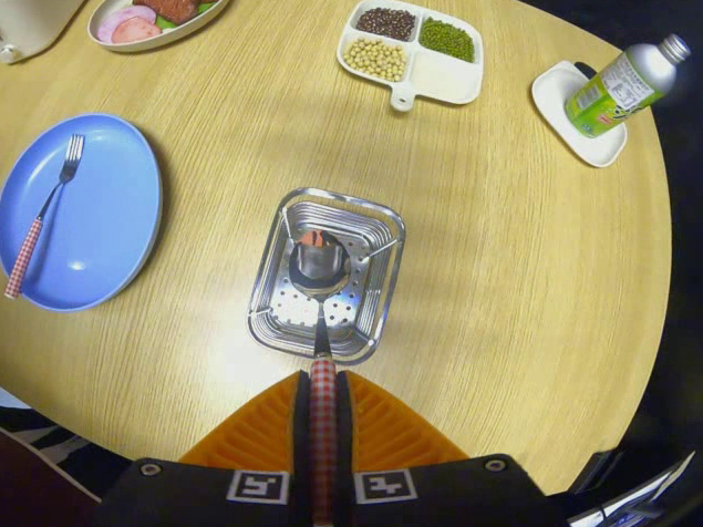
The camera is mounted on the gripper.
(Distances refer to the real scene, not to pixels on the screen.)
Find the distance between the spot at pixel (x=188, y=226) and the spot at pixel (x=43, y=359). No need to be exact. It comes to 9 inches.
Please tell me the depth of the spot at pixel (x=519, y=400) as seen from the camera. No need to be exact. 11 inches, roughly.
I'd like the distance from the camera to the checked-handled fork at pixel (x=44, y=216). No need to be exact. Estimated at 10 inches.
